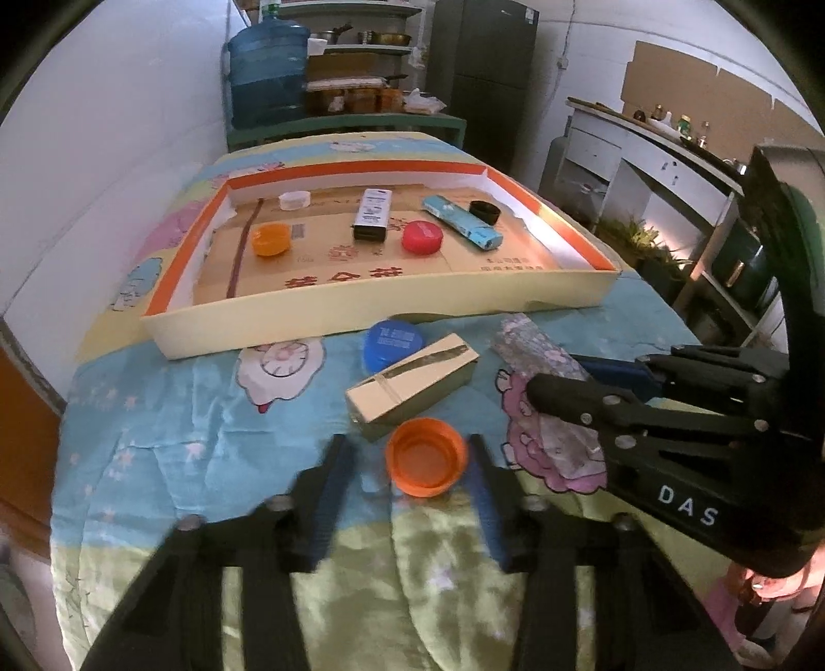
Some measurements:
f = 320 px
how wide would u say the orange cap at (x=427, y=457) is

1.2 inches

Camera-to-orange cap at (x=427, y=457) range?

4.8 inches

